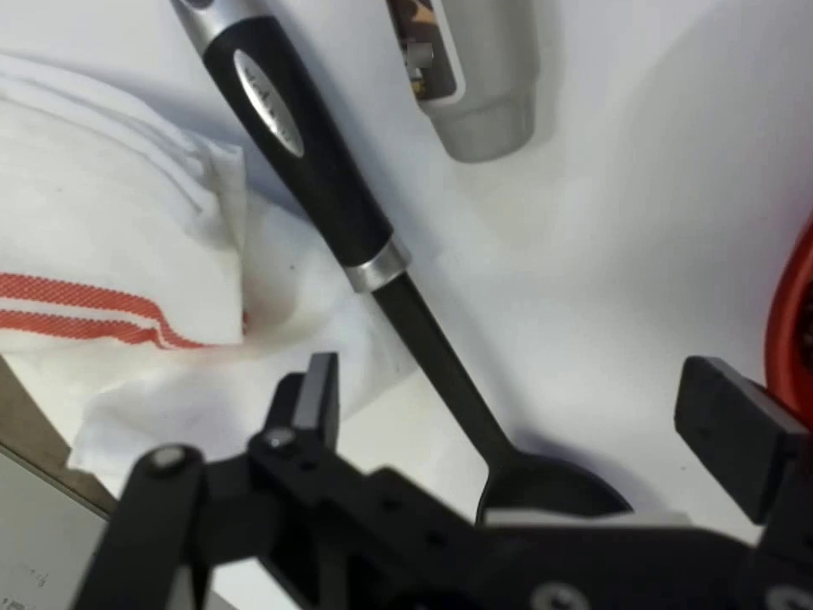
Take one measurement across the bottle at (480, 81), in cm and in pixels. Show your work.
Actual size: about 4.0 cm
Opposite edges: (411, 81), (537, 81)
Apparent size = 537 - 411 = 126 px
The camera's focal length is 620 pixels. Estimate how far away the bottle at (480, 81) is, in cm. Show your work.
Distance = focal length * actual size / apparent size = 620 * 4.0 / 126 = 19.7 cm
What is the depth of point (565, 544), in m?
0.092
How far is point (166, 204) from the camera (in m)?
0.212
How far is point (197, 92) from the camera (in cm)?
23.2
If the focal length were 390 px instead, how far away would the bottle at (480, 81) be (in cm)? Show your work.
Distance = focal length * actual size / apparent size = 390 * 4.0 / 126 = 12.4 cm
